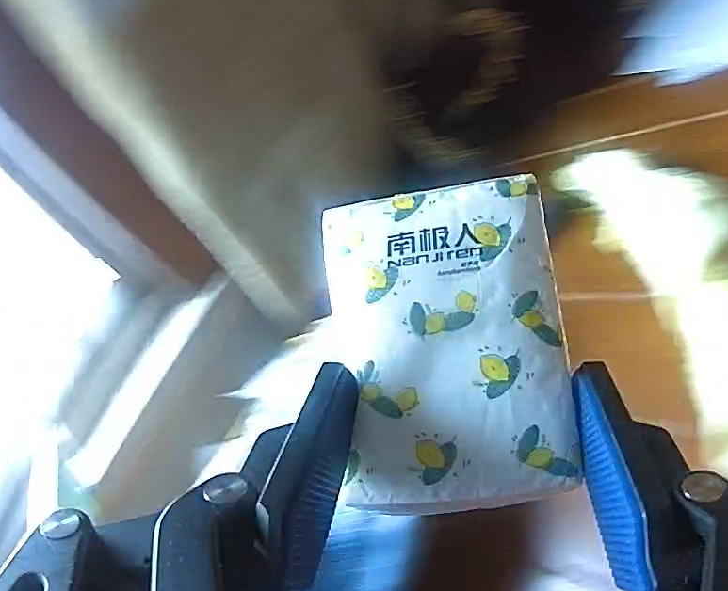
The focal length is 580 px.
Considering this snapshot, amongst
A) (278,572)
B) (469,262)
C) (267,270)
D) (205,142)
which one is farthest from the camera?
(267,270)

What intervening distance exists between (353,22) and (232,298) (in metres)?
0.256

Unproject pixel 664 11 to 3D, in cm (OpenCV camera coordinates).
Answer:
(24.5, -23.4, 39.0)

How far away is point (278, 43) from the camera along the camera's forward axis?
415mm

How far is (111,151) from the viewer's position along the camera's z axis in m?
0.447

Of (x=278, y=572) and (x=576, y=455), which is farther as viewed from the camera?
(x=576, y=455)

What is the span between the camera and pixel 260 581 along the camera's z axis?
0.253 feet

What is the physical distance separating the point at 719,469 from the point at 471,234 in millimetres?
129

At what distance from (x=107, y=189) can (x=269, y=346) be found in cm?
19.5

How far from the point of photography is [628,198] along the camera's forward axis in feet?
0.770

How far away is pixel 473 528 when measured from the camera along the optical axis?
24.4 centimetres

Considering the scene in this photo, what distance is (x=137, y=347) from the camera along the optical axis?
554 millimetres

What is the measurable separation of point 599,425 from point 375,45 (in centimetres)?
45.6

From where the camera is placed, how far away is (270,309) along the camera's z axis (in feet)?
1.600

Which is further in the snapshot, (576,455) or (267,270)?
(267,270)

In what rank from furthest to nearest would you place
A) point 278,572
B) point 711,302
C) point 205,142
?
point 205,142 → point 711,302 → point 278,572

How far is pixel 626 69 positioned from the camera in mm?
383

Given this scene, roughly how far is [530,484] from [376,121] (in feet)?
1.307

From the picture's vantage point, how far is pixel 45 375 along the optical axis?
537 millimetres

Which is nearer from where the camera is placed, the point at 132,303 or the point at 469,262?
the point at 469,262

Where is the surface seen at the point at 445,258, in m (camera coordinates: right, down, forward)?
(0.019, -0.009, 0.132)

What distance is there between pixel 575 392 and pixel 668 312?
149 mm

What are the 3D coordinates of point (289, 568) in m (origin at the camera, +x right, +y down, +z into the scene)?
(-0.012, 0.041, 0.079)
